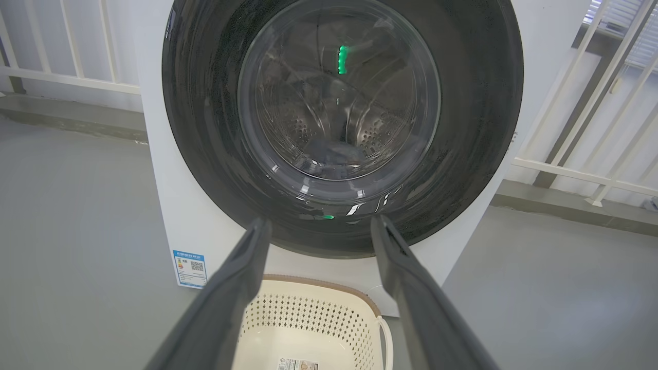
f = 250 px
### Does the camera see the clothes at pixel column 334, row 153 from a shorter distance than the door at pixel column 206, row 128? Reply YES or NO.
NO.

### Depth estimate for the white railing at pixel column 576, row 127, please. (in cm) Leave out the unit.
110.7

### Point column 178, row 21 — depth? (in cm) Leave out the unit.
27.6

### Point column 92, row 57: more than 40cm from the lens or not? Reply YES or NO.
YES.

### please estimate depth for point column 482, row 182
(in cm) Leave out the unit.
34.7

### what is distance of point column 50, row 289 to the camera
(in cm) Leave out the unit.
50.9

